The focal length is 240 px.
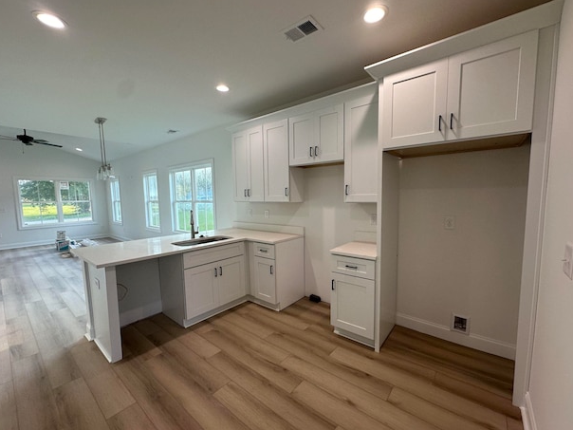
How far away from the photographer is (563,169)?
117cm

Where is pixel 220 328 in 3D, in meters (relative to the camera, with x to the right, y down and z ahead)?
(-0.71, 1.24, 2.63)

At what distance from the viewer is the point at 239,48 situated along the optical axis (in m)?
2.13

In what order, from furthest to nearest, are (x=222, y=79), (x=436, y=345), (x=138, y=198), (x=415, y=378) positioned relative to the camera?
(x=138, y=198)
(x=222, y=79)
(x=436, y=345)
(x=415, y=378)

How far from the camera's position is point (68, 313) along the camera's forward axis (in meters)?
3.06

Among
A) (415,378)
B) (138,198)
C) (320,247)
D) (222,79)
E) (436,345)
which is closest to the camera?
(415,378)

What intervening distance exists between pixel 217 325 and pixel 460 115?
2.95 metres

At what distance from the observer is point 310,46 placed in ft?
6.86

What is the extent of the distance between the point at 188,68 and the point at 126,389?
2.84m

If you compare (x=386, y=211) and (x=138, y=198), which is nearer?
(x=386, y=211)

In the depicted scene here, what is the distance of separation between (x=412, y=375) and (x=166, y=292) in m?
2.65

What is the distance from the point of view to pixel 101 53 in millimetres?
2193

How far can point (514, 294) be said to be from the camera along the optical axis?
1967 mm

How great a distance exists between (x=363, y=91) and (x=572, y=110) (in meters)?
1.54

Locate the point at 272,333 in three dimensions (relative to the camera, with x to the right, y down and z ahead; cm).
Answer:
(-14, 124, 251)

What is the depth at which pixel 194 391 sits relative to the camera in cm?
180

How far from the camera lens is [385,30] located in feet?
6.25

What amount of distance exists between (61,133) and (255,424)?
20.1ft

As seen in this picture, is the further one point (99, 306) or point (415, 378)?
point (99, 306)

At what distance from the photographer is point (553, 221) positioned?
1268 mm

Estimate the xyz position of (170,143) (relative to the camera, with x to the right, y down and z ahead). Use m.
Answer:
(-2.62, -1.61, 5.57)

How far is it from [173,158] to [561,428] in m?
6.21

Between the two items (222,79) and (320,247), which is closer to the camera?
(222,79)
